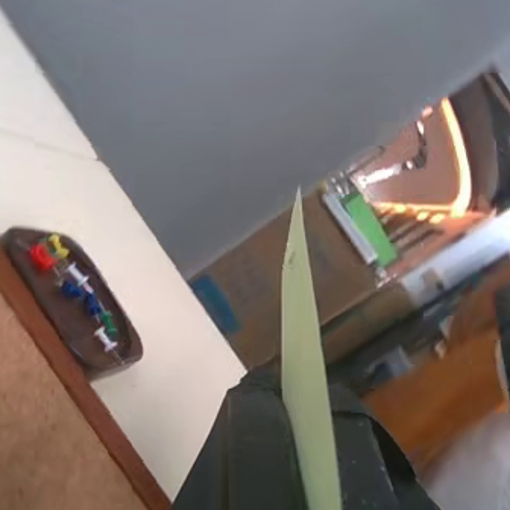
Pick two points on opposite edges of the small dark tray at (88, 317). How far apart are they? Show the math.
True size ≈ 9.5 cm
Endpoints: (28, 227), (123, 369)
Size in the image = √((123 - 28)² + (369 - 227)²) = 171 px
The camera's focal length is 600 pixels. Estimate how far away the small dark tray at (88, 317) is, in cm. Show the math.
Distance = focal length · true size / size in the image = 600 · 9.5 / 171 = 33.3 cm
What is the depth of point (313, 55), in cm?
84.3
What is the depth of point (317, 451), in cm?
6.7
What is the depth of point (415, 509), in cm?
6.6
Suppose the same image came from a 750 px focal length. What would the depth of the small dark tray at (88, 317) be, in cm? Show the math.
Distance = focal length · true size / size in the image = 750 · 9.5 / 171 = 41.7 cm
